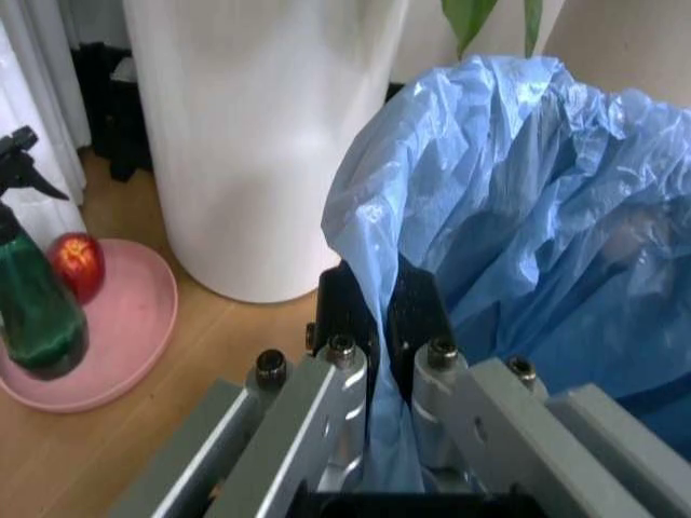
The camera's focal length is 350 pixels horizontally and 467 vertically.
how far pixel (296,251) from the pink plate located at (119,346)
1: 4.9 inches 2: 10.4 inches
2
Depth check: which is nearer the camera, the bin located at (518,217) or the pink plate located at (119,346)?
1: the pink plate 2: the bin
2
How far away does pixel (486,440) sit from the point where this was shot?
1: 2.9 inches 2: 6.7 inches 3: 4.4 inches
1
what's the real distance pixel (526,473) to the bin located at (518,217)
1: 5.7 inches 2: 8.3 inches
1
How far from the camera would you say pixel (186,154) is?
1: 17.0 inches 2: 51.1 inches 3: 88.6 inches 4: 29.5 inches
1
